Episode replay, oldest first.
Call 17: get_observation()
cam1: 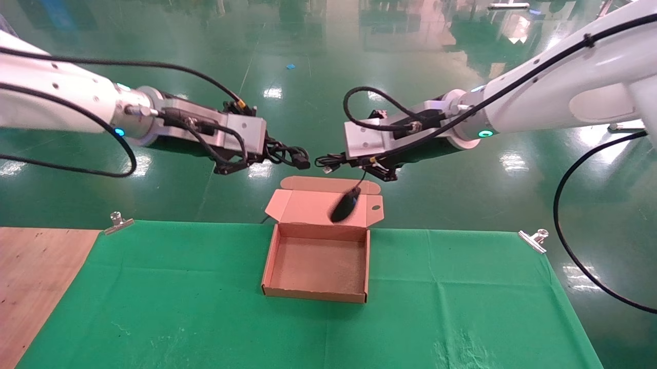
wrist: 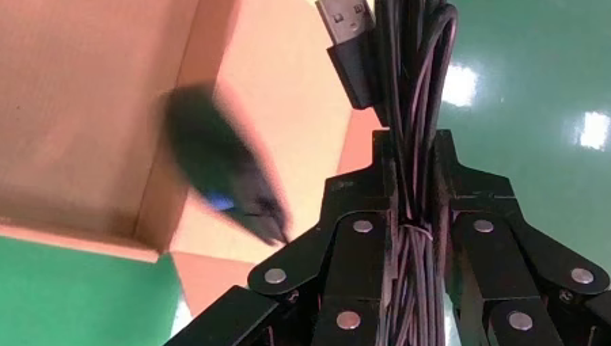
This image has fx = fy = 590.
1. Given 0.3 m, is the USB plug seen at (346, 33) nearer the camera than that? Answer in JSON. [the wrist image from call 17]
{"estimate": true}
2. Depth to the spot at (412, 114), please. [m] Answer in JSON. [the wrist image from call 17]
{"estimate_m": 0.139}
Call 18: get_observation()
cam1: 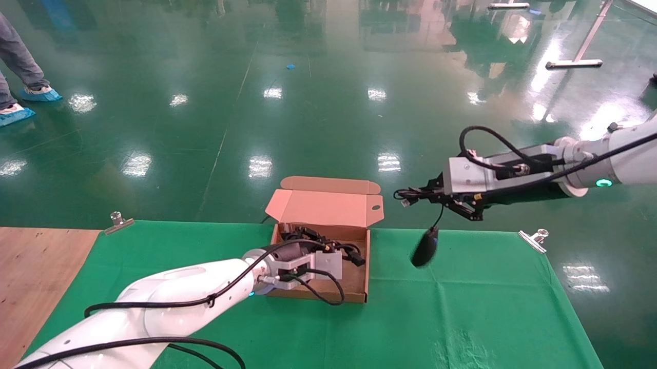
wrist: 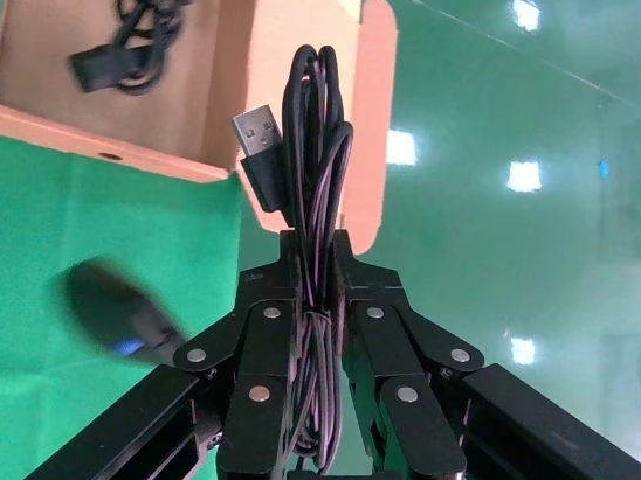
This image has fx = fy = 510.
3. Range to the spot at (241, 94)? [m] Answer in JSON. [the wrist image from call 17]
{"estimate_m": 0.437}
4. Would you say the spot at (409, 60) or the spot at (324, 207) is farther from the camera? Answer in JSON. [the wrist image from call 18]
{"estimate": "spot at (409, 60)"}
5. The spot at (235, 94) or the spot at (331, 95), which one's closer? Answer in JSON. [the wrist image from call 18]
{"estimate": "spot at (331, 95)"}
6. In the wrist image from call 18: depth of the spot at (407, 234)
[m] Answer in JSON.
{"estimate_m": 0.598}
